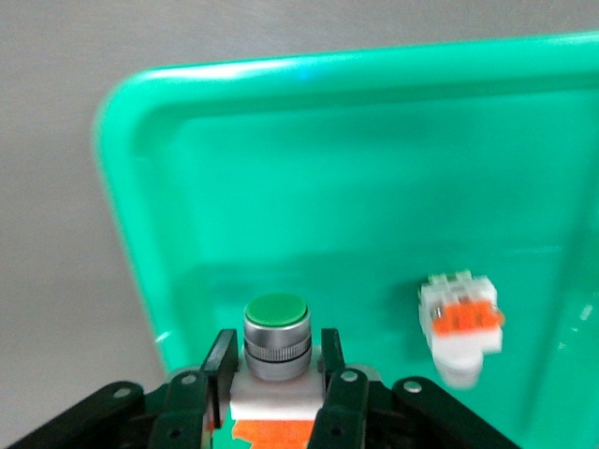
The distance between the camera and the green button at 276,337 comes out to 0.136 metres.
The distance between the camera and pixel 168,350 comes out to 0.204 metres.
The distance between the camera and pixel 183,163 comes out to 0.184 metres.
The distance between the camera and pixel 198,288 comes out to 0.212 metres.
